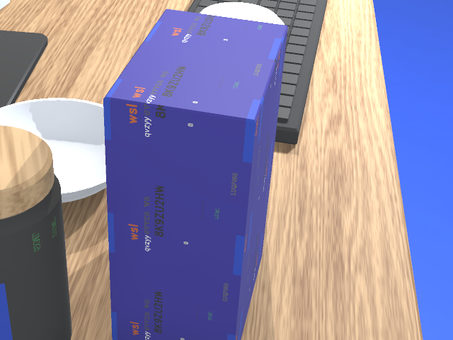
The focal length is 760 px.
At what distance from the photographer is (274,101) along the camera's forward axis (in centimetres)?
37.3

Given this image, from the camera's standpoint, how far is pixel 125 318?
0.380 m

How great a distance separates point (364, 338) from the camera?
0.417 metres

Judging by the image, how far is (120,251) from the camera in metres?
0.356

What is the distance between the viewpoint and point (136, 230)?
34.7 cm

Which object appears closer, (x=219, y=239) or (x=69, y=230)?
(x=219, y=239)

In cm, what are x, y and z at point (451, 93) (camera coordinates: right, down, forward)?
(68.8, -23.2, 232.9)

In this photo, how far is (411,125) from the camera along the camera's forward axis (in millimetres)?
2160

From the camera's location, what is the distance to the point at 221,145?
0.312 meters

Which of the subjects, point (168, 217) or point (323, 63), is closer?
point (168, 217)

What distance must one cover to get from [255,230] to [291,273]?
7.8 cm

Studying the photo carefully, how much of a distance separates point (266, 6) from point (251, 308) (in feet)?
1.310

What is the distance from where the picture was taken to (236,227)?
33.4 cm

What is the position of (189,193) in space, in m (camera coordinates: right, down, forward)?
(-0.016, 0.010, 0.329)

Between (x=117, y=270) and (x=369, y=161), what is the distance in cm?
26.0

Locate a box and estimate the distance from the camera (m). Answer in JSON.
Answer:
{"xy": [190, 175], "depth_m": 0.323}

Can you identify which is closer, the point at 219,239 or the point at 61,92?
the point at 219,239

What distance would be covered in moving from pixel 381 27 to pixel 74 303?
2.438m
